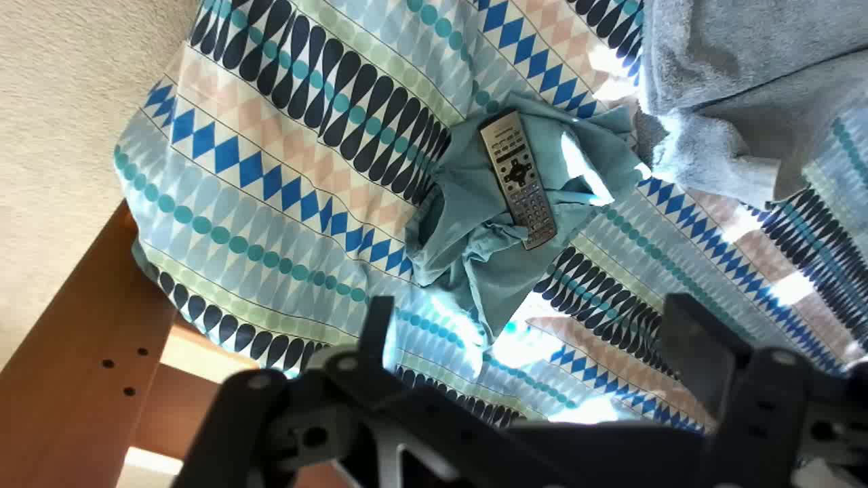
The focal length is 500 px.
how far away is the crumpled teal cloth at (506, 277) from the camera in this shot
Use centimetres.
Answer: About 67.1cm from the camera.
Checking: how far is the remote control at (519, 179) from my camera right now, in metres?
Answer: The camera is 0.623m from the remote control at (519, 179).
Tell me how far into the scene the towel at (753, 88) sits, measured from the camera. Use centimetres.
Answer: Depth: 64.1cm.
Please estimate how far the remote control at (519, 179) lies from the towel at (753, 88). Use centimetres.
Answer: My estimate is 32.7cm.
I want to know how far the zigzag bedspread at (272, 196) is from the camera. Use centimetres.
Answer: 50.9cm from the camera.
